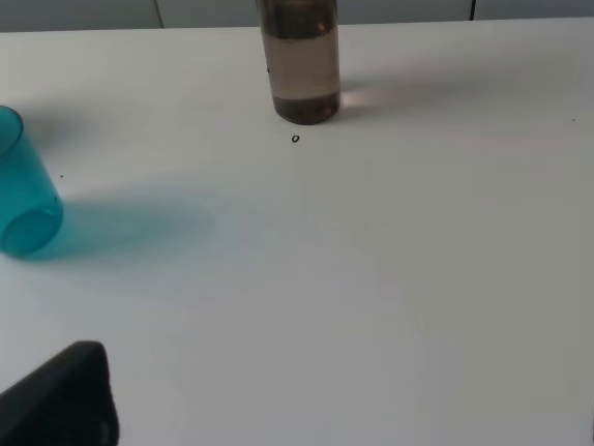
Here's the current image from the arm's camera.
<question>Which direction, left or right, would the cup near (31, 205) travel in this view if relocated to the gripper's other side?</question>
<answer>Right</answer>
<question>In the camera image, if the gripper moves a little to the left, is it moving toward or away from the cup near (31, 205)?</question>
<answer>Toward</answer>
